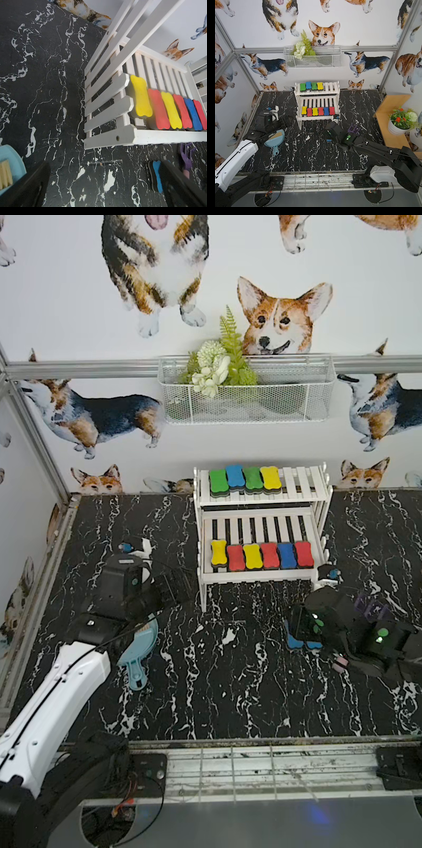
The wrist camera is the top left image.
how much to nudge the hand left or right for the yellow end eraser at (140,97)
A. 6 centimeters left
B. 6 centimeters right
B.
Along the gripper's pointing direction, how far is the fingertip plane from the yellow end eraser at (140,97)?
A. 11 centimeters
B. 24 centimeters
A.
